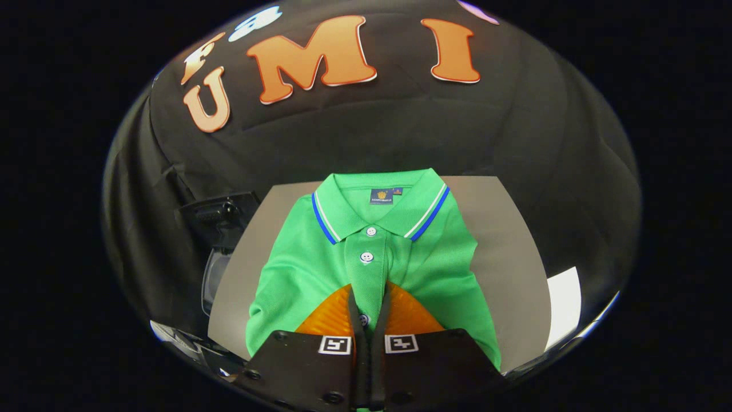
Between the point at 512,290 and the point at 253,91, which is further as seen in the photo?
the point at 253,91

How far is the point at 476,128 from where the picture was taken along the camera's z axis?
499 millimetres

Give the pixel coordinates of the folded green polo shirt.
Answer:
(434, 269)

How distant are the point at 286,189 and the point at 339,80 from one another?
410 millimetres

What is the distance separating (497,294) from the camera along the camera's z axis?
5.41 inches

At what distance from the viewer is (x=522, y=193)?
0.676 m

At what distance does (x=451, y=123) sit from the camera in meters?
0.502

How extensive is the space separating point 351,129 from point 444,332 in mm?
613

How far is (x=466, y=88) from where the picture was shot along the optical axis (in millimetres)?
391

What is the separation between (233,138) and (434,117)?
78.6cm

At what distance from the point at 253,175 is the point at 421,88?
2.588ft

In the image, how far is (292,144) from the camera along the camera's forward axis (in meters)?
0.593

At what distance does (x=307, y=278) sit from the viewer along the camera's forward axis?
0.477 feet

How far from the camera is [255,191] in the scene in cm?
78.7

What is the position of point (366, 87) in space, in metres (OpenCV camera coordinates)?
(-0.015, -0.409, 0.434)

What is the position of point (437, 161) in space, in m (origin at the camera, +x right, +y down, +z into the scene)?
(0.240, -0.194, 0.623)

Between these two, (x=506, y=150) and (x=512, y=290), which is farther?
(x=506, y=150)

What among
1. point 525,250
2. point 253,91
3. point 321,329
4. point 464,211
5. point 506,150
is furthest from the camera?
point 506,150
